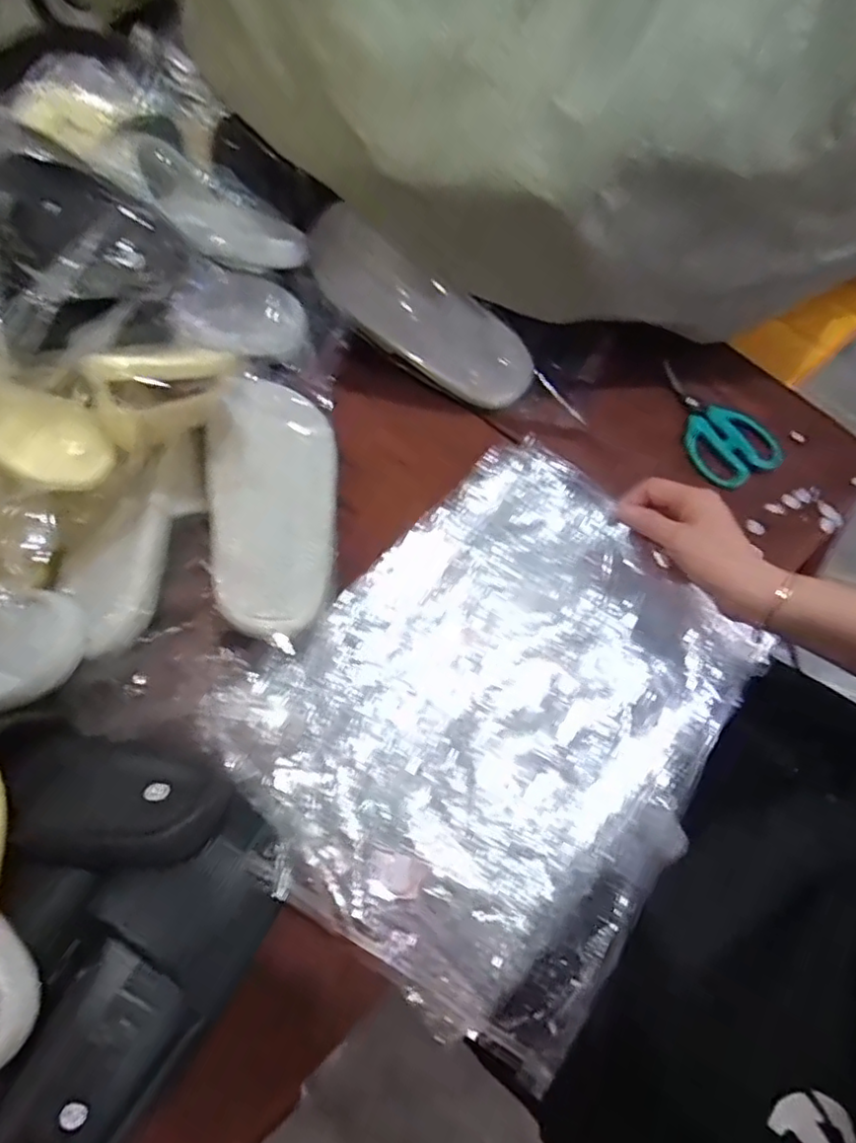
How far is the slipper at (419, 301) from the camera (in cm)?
62.8
